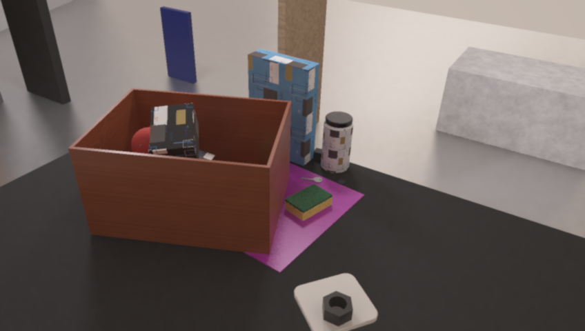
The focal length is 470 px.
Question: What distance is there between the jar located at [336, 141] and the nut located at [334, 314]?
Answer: 0.656 m

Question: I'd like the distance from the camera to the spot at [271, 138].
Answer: 1.194 m

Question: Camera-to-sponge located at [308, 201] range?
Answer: 1.119 m

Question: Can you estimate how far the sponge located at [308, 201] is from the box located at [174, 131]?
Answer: 0.351 m

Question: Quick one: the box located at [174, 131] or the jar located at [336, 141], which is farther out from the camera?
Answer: the jar

